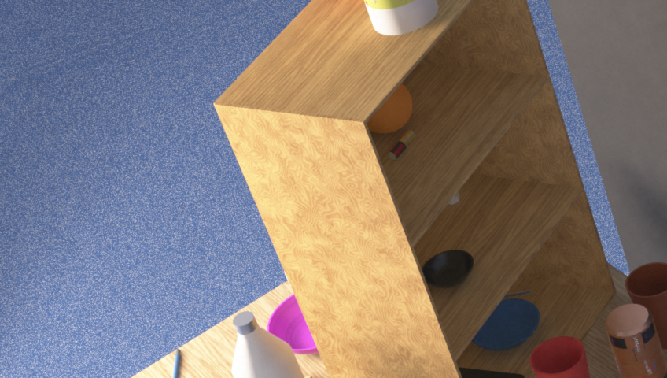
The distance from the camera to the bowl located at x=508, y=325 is 10 feet.
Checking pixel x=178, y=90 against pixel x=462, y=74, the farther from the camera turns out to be pixel x=178, y=90.
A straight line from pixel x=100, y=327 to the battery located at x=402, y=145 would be 8 feet long.
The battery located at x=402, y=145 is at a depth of 9 feet.
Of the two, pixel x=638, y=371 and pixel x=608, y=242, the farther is pixel x=608, y=242.
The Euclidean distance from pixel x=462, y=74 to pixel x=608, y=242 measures 6 feet.
